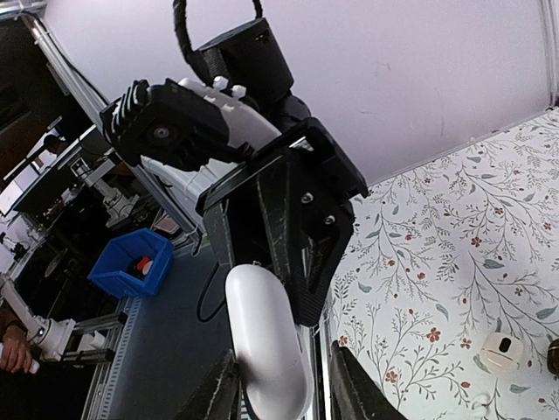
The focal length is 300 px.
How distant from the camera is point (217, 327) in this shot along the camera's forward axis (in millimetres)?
519

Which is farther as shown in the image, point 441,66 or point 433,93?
point 433,93

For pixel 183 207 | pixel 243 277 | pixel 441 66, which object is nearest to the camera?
pixel 243 277

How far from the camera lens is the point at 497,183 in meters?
0.438

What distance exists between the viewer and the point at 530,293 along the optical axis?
11.26 inches

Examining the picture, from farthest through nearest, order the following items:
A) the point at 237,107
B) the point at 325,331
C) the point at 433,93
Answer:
1. the point at 433,93
2. the point at 325,331
3. the point at 237,107

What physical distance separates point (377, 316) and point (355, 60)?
458 millimetres

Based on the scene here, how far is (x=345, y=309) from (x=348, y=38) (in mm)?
480

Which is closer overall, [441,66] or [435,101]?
[441,66]

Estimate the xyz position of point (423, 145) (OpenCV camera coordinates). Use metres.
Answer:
(0.329, -0.144, 0.624)

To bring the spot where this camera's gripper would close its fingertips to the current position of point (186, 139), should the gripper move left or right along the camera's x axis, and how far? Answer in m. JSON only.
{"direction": "left", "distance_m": 0.046}

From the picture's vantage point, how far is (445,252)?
409mm

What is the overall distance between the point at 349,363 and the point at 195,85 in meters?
0.136

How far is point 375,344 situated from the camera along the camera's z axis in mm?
362

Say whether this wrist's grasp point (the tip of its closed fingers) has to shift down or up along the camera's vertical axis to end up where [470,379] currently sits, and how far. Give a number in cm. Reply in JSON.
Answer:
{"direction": "down", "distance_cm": 14.9}

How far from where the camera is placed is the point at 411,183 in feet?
1.815

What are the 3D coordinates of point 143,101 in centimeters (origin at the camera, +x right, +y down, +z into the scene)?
(-5.7, -4.5, 11.0)

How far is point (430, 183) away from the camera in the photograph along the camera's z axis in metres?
0.525

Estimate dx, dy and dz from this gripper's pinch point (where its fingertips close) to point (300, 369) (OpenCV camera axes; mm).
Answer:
(6, 6, 3)

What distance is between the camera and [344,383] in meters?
0.072

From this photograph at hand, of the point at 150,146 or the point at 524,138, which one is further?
the point at 524,138

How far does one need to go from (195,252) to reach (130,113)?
26.14 inches

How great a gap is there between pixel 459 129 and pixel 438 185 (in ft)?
0.659

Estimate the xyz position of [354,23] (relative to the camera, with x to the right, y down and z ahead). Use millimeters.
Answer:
(138, -346, 474)

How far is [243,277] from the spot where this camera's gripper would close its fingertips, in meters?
0.039

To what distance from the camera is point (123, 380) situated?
1.682 ft

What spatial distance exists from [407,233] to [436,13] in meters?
0.435
